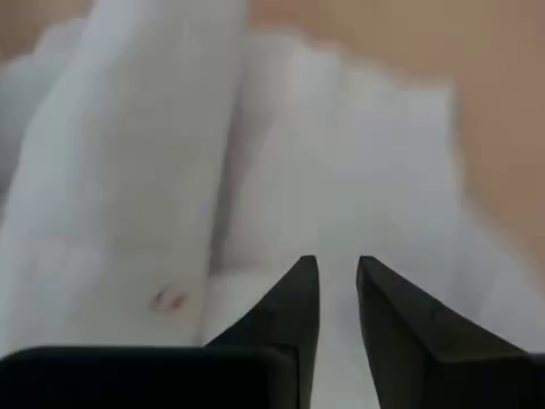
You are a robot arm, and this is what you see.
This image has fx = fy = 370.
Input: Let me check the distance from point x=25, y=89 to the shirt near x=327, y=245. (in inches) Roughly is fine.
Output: About 9 inches, straight-line.
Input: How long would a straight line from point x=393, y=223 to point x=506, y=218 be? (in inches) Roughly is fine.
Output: Straight line: 2 inches.
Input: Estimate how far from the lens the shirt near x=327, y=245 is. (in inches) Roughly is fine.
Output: Around 7 inches.
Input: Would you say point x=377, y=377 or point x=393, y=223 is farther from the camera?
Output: The more distant is point x=393, y=223.
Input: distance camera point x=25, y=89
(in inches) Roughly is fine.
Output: About 10 inches.
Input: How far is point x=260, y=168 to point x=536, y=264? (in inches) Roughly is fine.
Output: roughly 5 inches
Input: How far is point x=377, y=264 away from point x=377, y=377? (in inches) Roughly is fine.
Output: 1 inch or so.
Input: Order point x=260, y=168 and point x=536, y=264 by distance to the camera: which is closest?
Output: Going with point x=536, y=264.
